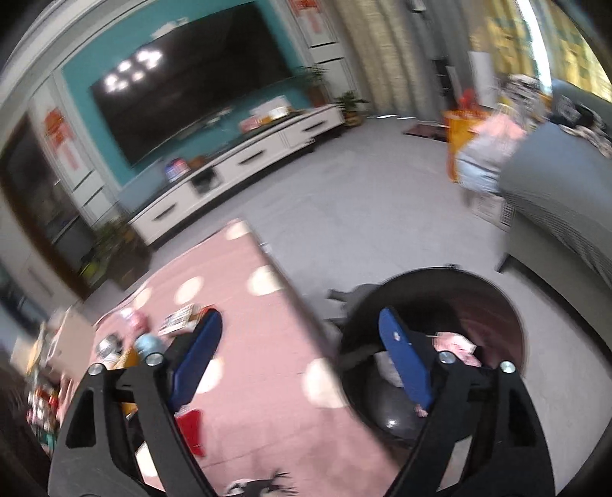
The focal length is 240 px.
Prompt: Depth reading at the spot at [412, 252]? No need to be exact. Reply in plain English.
Response: The distance between the lens and the spot at [412, 252] is 3 feet.

Prompt: What is the Euclidean distance between the spot at [430, 74] and the spot at [209, 259]? No need to be exact. Reply in plain English.
Response: From the spot at [430, 74] to the spot at [209, 259] it is 7 feet.

Prompt: What depth does the camera see the spot at [358, 102] at? No need to be exact. Reply in plain English.
Response: Relative to the camera, the spot at [358, 102] sits at a depth of 7 feet.

Prompt: the camera and the spot at [314, 73] more than 10 feet apart?
Response: no

Prompt: farther from camera: the spot at [312, 52] or the spot at [209, 259]? Reply in plain English.
Response: Of the spot at [312, 52] and the spot at [209, 259], the one with the larger depth is the spot at [312, 52].

Prompt: What's the depth of the spot at [430, 74] in this frame? No need to be exact. Reply in plain English.
Response: Relative to the camera, the spot at [430, 74] sits at a depth of 4 feet.

Prompt: I want to know how far the spot at [180, 128] is from the camera. No need to be exact. Reply in plain English.
Response: The spot at [180, 128] is at a depth of 5 feet.

Prompt: How far do you reckon the spot at [180, 128] is from the spot at [312, 52]? No need to be exact. Reply in plain English.
Response: The direct distance between the spot at [180, 128] and the spot at [312, 52] works out to 5 feet.

